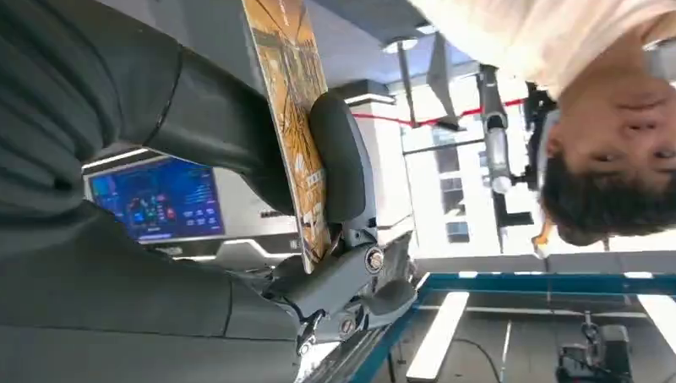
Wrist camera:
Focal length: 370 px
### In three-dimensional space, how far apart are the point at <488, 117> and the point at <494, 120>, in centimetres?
It comes to 3.3cm.

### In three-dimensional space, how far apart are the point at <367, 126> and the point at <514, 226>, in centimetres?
It comes to 264.0cm.

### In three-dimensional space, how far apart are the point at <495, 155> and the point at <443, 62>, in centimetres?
It comes to 204.6cm.

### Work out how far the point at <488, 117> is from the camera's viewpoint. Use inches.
I'd estimate 68.2in.

